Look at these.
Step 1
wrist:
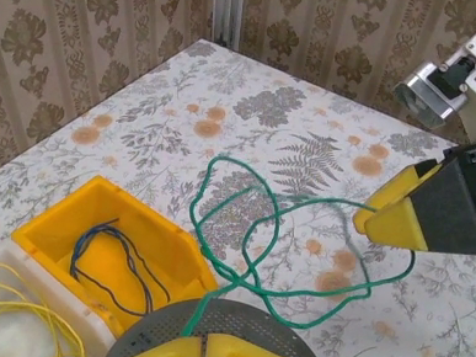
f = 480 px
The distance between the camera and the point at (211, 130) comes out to 72.4 centimetres.
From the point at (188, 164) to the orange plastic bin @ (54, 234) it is 22.7 centimetres.
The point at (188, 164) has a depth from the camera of 66.9 centimetres.
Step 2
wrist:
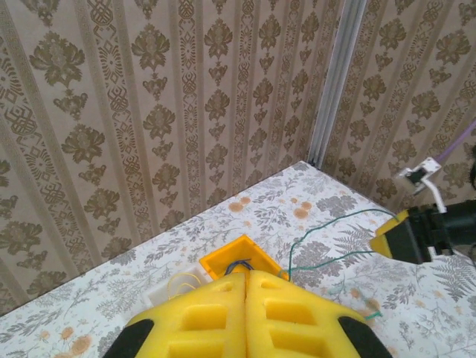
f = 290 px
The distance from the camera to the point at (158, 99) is 53.6 centimetres.
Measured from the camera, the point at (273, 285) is 8.1 centimetres away.
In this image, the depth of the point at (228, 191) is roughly 82.6 centimetres.
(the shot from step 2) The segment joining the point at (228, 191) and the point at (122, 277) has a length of 35.1 centimetres.
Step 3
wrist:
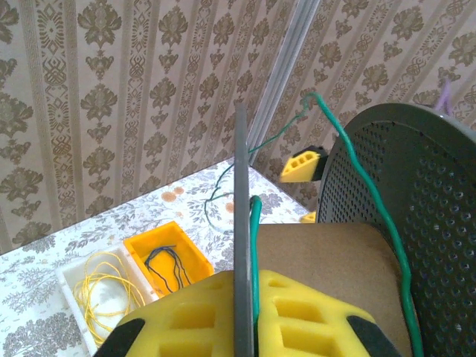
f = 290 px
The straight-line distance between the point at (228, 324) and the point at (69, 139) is 55.9 centimetres.
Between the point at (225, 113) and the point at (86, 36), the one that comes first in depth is the point at (86, 36).
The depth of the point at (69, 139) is 52.0 centimetres.
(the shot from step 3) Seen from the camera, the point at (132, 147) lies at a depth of 64.9 centimetres.
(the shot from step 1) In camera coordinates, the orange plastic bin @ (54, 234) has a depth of 49.9 centimetres.
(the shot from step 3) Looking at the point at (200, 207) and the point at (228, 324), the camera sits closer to the point at (228, 324).
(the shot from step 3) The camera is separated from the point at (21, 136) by 45.3 centimetres.
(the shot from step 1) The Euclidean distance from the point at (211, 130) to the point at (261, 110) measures 9.9 centimetres.
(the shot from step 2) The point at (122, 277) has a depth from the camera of 61.7 centimetres.
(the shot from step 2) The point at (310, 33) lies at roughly 72.2 centimetres from the camera.
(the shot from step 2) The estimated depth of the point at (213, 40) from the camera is 55.2 centimetres.
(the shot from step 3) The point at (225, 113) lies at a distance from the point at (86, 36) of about 45.4 centimetres.
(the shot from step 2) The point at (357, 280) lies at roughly 64.6 centimetres from the camera.
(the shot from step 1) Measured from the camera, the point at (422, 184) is 29.9 centimetres away.
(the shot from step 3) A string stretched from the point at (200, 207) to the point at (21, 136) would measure 45.0 centimetres.
